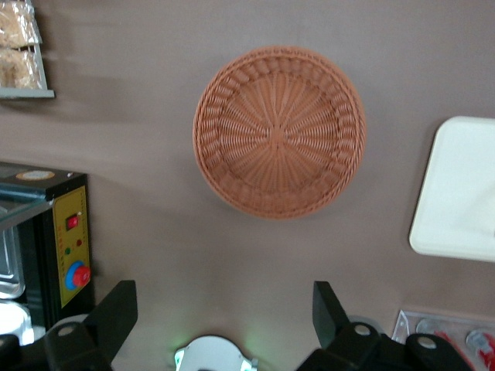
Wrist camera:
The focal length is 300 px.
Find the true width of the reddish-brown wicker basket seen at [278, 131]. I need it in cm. Maybe 29.2 cm.
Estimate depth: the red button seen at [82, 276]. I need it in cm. Somewhere near 62.1 cm.
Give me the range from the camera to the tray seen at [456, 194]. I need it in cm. That's 56.1 cm.
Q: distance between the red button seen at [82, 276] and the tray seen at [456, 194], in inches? 30.0 in or so.
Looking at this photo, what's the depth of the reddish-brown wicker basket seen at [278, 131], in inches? 21.5 in, roughly.
